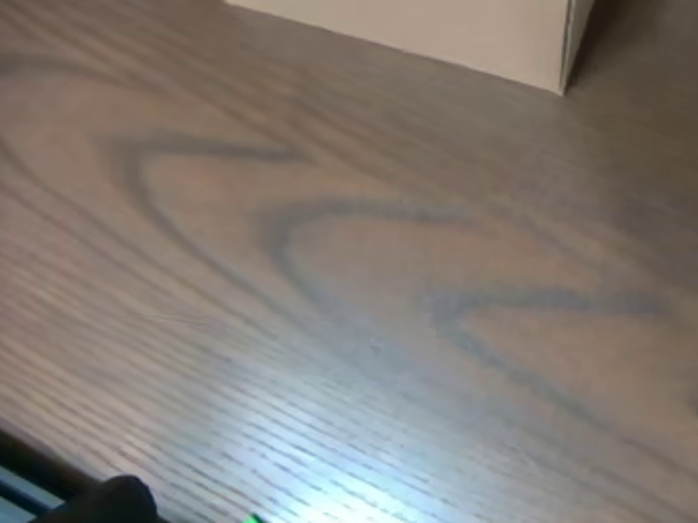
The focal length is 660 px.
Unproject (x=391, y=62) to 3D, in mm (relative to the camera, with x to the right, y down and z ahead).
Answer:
(24, -104, 351)

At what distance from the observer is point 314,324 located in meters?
0.345

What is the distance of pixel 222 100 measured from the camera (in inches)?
14.76

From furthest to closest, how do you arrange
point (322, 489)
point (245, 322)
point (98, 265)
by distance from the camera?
point (98, 265)
point (245, 322)
point (322, 489)

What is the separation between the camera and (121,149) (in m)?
0.388

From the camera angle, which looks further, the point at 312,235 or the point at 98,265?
the point at 98,265

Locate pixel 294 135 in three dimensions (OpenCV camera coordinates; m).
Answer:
(-0.027, -0.066, 0.361)

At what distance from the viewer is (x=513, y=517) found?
305 millimetres

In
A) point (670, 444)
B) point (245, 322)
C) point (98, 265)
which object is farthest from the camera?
point (98, 265)

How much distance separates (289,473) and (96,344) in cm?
12.6

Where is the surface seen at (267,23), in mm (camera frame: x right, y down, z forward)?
(-42, -128, 373)

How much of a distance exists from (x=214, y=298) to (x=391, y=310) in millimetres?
95

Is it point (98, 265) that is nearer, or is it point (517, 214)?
point (517, 214)

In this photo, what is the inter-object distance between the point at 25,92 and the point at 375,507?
301mm

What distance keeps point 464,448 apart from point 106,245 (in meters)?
0.220

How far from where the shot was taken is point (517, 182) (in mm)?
325

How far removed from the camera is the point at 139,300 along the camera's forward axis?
0.373m

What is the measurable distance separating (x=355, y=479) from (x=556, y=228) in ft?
0.525

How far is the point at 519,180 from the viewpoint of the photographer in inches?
12.78

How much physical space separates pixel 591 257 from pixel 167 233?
0.729 ft

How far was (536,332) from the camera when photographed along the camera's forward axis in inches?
12.32

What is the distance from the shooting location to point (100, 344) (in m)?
0.376

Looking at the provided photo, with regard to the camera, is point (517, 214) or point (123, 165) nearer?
point (517, 214)
